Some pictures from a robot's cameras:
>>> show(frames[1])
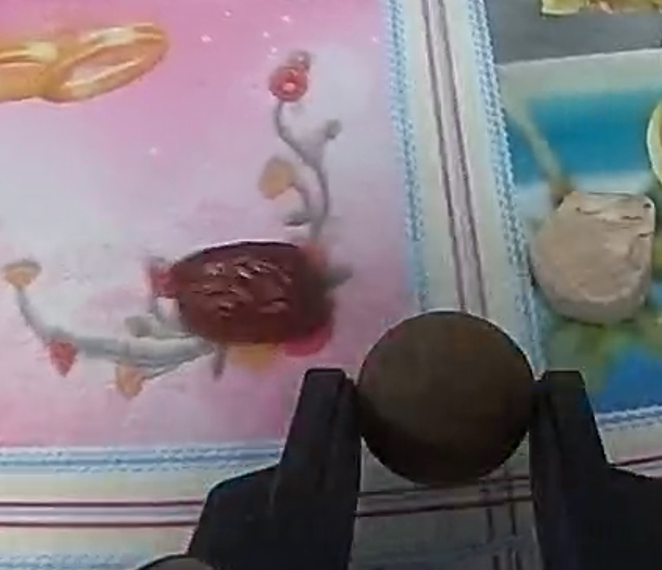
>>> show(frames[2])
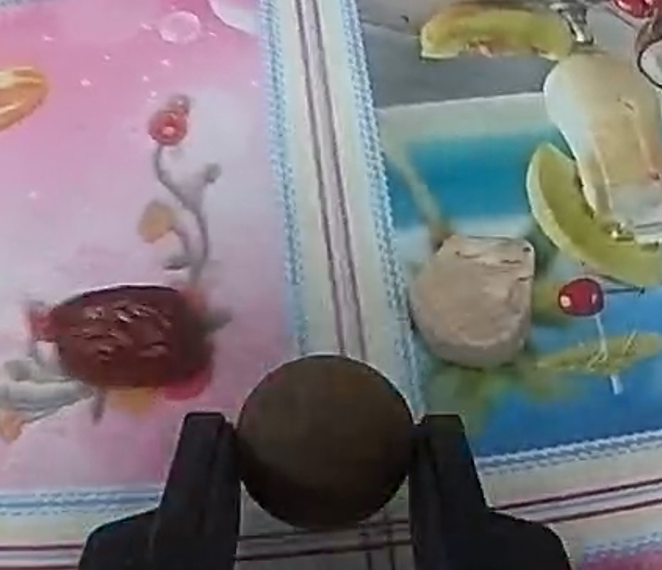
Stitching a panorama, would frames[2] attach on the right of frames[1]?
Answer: yes
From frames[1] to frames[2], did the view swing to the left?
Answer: no
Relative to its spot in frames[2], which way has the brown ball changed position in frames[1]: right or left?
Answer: right
